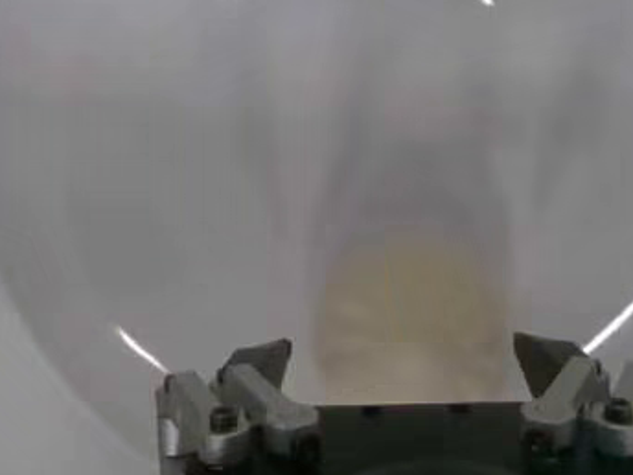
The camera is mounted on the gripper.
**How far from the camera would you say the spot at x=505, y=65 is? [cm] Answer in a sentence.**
The spot at x=505, y=65 lies at roughly 26.4 cm from the camera.

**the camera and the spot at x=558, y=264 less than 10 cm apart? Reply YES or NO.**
NO.

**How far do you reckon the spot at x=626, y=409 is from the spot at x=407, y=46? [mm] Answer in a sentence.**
The spot at x=407, y=46 lies at a distance from the spot at x=626, y=409 of about 180 mm.

